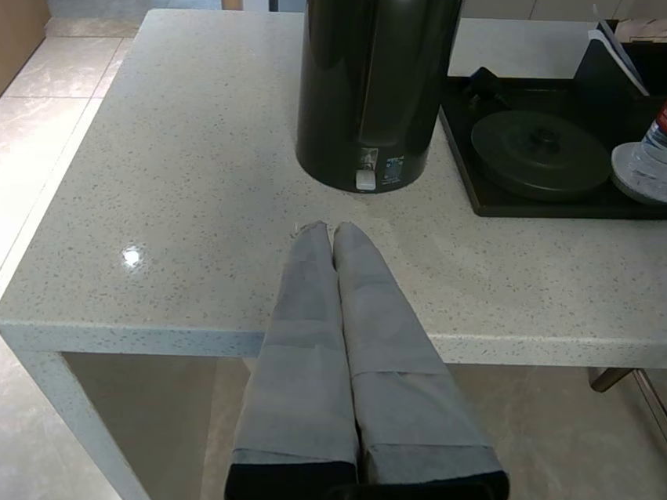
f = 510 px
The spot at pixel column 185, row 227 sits 434mm from the camera.
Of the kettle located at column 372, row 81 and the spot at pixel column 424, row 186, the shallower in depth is the kettle located at column 372, row 81.
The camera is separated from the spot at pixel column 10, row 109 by 1943mm.
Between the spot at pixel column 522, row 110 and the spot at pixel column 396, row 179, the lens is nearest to the spot at pixel column 396, row 179.
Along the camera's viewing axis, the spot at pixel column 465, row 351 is 389mm out.
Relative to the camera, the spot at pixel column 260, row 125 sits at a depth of 547mm.
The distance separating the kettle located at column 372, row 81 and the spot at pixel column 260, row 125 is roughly 228mm.
